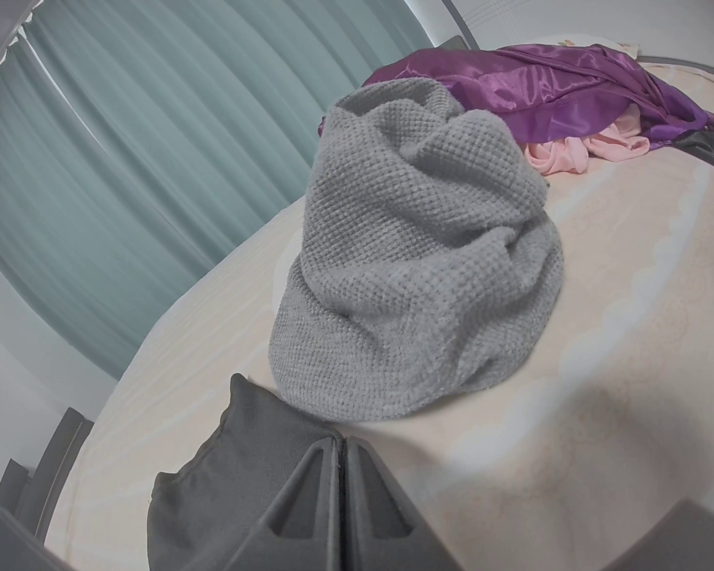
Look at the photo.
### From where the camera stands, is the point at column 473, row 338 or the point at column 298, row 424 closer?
the point at column 473, row 338

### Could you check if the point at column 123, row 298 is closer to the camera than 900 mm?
no

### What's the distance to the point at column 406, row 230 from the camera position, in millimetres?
105 mm

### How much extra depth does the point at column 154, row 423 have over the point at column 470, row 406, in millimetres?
143 mm

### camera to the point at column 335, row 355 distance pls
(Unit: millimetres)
113 mm

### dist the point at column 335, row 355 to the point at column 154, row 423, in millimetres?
317 mm

